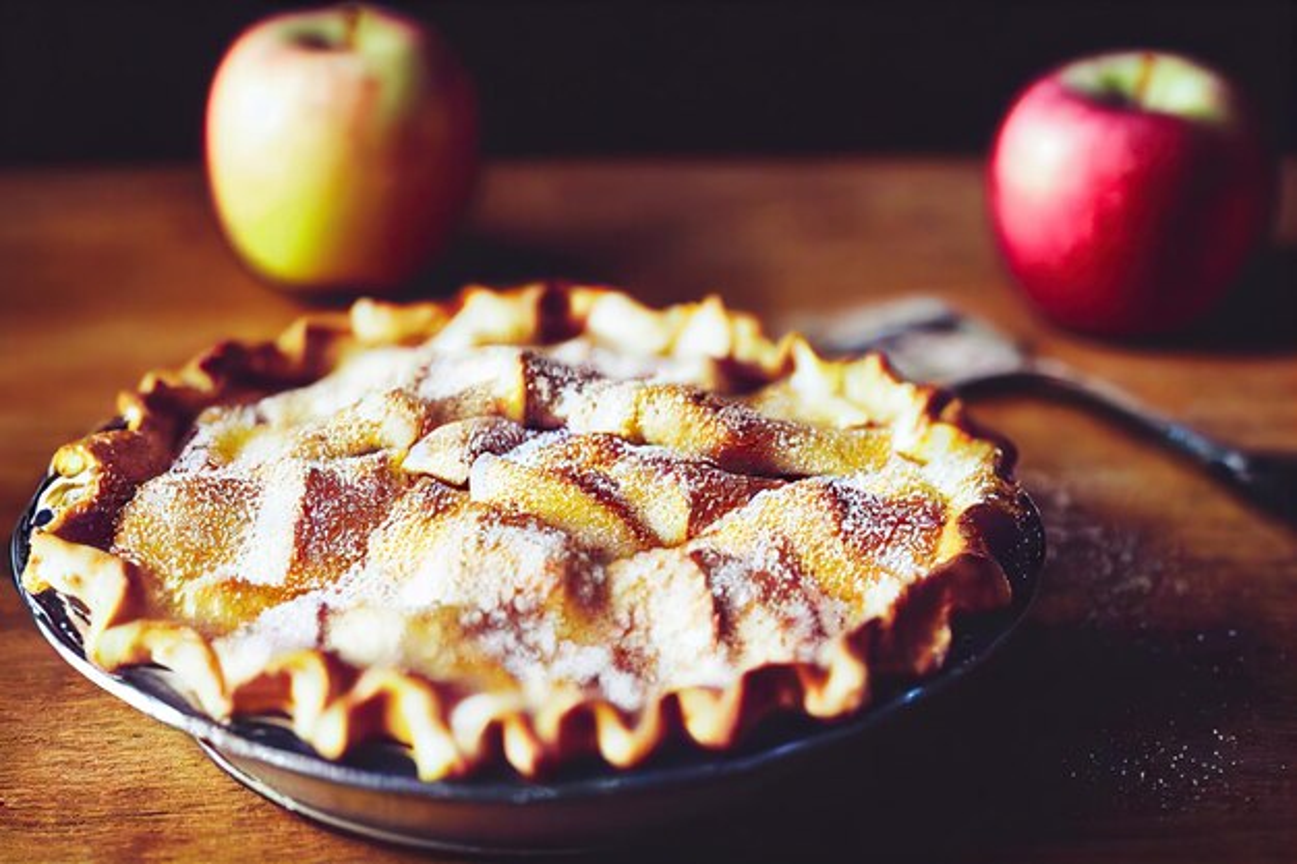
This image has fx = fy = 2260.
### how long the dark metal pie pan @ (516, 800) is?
20.0cm

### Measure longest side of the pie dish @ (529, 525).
23.0cm

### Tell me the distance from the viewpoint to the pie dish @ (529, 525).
51.2cm

